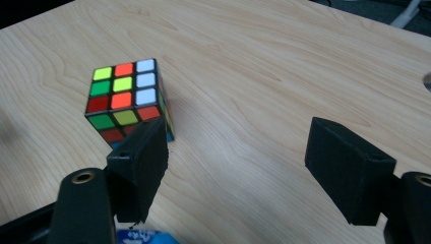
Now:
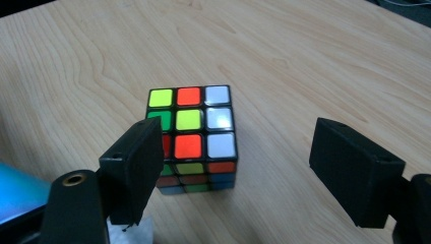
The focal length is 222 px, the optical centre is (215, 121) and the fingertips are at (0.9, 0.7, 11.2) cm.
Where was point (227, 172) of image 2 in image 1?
[155, 117]
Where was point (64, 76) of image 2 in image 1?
[30, 81]
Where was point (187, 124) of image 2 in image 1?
[121, 87]
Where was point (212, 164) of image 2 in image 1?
[140, 110]
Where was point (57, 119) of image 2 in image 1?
[25, 113]
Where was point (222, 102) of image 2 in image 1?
[148, 69]
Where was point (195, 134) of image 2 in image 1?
[127, 92]
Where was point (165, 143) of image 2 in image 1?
[103, 101]
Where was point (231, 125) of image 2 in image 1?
[154, 83]
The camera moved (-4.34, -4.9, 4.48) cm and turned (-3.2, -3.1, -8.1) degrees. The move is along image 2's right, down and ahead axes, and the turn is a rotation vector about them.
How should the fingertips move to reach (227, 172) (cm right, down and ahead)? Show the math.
Match in image 1: (155, 117)
Lens distortion: small
Corrected for the turn = (155, 117) rotated by (3.2, 3.1, 8.1) degrees = (170, 97)
Disparity in y = 97 - 172 = -75 px
Pixels from centre = 97 - 121 = -24 px
Depth = (focal length * move down - pixels from centre * move ahead) / disparity = (222 * (-4.9) - (-24) * 4.48) / (-75) = (-1087.8 - (-107.52)) / (-75) = -980.28 / (-75) = 13.1 cm
Right of the camera = (x - centre x) * depth / focal length = (227 - 215) * 13.1 / 222 = 0.7 cm
Down from the camera = (y - centre y) * depth / focal length = (172 - 121) * 13.1 / 222 = 3.0 cm
From the fingertips = (right, down, depth) - fingertips = (0.7, 3.0, 13.1) - (0.9, 0.7, 11.2) = (-0.2, 2.3, 1.9) cm
Between the fingers? no
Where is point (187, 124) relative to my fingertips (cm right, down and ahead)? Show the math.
Match in image 1: (121, 87)
Lens distortion: small
Corrected for the turn = (121, 87) rotated by (3.2, 3.1, 8.1) degrees = (140, 63)
Disparity in y = 63 - 124 = -61 px
Pixels from centre = 63 - 121 = -58 px
Depth = (focal length * move down - pixels from centre * move ahead) / disparity = (222 * (-4.9) - (-58) * 4.48) / (-61) = (-1087.8 - (-259.84)) / (-61) = -827.96 / (-61) = 13.6 cm
Right of the camera = (x - centre x) * depth / focal length = (187 - 215) * 13.6 / 222 = -1.7 cm
Down from the camera = (y - centre y) * depth / focal length = (124 - 121) * 13.6 / 222 = 0.2 cm
From the fingertips = (right, down, depth) - fingertips = (-1.7, 0.2, 13.6) - (0.9, 0.7, 11.2) = (-2.6, -0.5, 2.4) cm
Between the fingers? no
